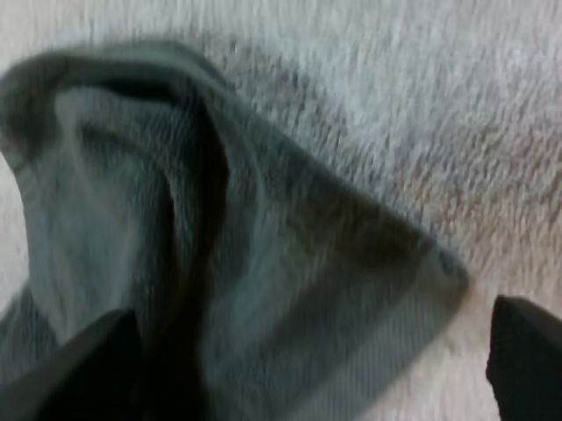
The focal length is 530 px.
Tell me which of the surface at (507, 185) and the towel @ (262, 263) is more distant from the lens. The towel @ (262, 263)
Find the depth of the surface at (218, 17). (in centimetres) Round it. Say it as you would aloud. Twenty-two centimetres
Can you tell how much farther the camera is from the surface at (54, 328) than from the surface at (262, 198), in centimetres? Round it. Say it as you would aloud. Four centimetres
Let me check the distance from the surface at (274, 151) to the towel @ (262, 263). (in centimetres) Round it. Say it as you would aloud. Four centimetres
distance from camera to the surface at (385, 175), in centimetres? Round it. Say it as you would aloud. Nineteen centimetres
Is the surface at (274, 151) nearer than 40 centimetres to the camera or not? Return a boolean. True
